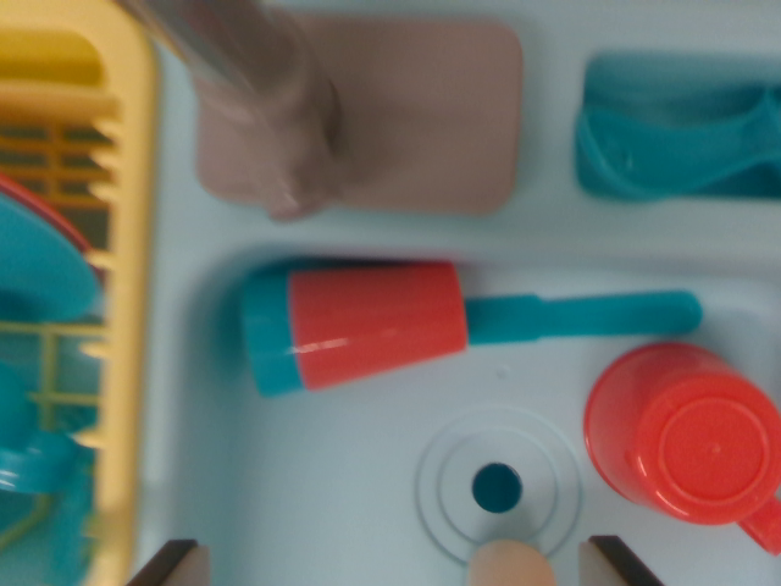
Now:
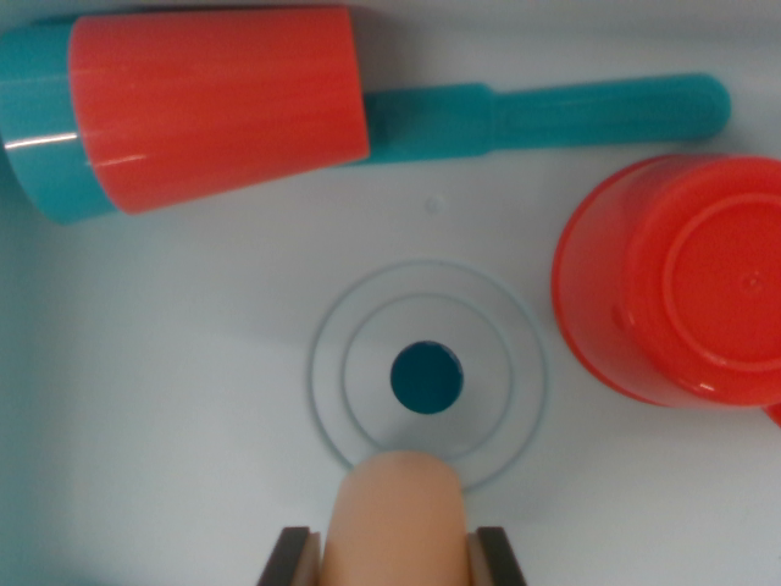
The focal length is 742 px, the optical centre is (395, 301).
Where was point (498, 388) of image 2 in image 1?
[547, 496]
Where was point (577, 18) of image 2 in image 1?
[601, 268]
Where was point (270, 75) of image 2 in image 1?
[409, 311]
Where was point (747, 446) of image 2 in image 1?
[716, 536]
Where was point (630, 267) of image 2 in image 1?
[638, 439]
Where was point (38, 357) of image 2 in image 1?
[237, 477]
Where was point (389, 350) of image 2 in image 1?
[470, 469]
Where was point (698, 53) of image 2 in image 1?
[679, 279]
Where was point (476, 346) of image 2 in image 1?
[531, 467]
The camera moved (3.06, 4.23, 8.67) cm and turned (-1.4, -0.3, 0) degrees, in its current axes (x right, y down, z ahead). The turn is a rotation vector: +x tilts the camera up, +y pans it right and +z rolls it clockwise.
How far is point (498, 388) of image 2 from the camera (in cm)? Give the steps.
Same point in image 1: (547, 496)
Lens distortion: small
Corrected for the turn = (547, 496) rotated by (1.4, 0.3, 0) degrees = (550, 477)
Parallax in y = 477 - 388 = 89 px
Pixels from centre = 477 - 301 = 176 px
Depth = (focal length · move down - pixels from centre · move ahead) / parallax = (742 · 4.23 - 176 · 8.67) / 89 = (3138.66 - 1525.92) / 89 = 1612.74 / 89 = 18.1 cm
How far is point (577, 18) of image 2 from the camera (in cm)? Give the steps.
Same point in image 1: (601, 268)
Lens distortion: small
Corrected for the turn = (601, 268) rotated by (1.4, 0.3, 0) degrees = (605, 250)
Parallax in y = 250 - 18 = 232 px
Pixels from centre = 250 - 301 = -51 px
Depth = (focal length · move down - pixels from centre · move ahead) / parallax = (742 · 4.23 - (-51) · 8.67) / 232 = (3138.66 - (-442.17)) / 232 = 3580.83 / 232 = 15.4 cm
